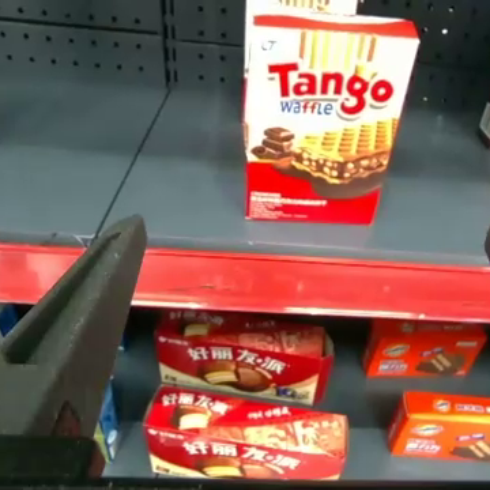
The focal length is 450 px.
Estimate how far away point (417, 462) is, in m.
0.60
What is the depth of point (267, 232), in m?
0.32
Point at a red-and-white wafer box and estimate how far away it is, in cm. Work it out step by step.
Position in the image: (323, 116)
Opposite edges: (244, 109), (402, 113)
Span in pixels = √((402 − 244)² + (113 − 109)²) = 158 px
Actual span ≈ 9.8 cm
Distance from the camera = focal length × actual span / span in pixels = 450 × 9.8 / 158 = 27.9 cm
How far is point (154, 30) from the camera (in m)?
0.47
